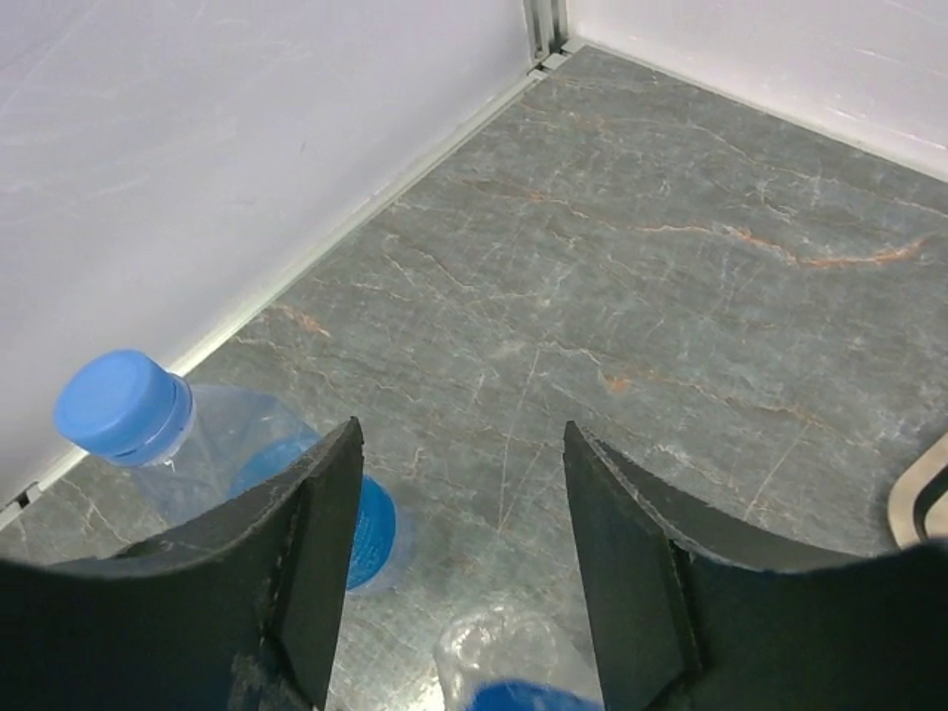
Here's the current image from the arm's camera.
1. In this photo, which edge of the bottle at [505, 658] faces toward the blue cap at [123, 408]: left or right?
left
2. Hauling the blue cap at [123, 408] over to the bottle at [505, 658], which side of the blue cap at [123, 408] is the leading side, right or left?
right
